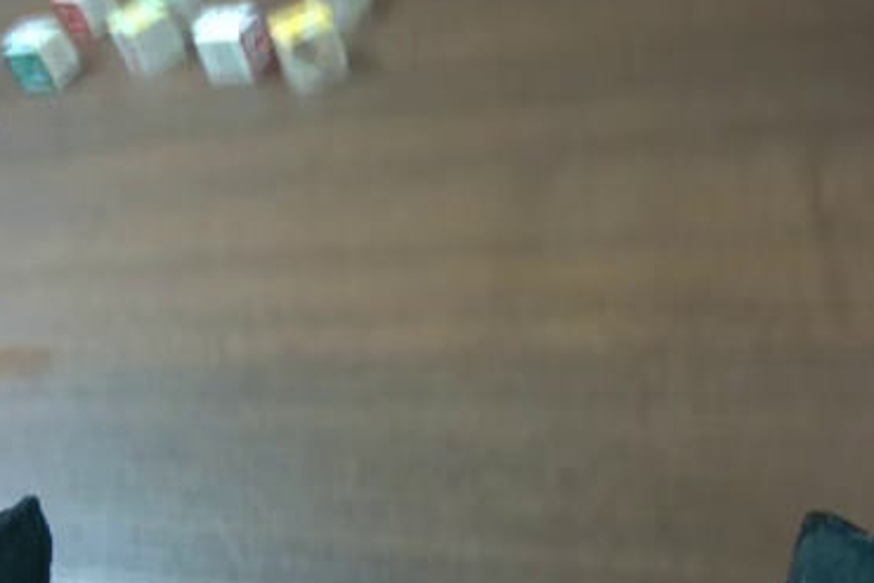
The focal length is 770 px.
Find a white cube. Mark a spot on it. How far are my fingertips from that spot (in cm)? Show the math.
Where the fingertips would meet: at (418, 548), depth ≈ 9.5 cm
White cube: at (230, 36), depth ≈ 42.3 cm
Ahead = object depth - fingertip depth = 42.3 - 9.5 = 32.8 cm
Right of the fingertips ≈ -10.5 cm
Down from the fingertips ≈ -16.2 cm
Distance = sqrt(ahead^2 + right^2 + down^2) = sqrt(32.8^2 + (-10.5)^2 + (-16.2)^2) = 38.1 cm
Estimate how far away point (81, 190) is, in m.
0.393
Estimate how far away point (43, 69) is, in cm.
48.5
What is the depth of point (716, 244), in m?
0.271
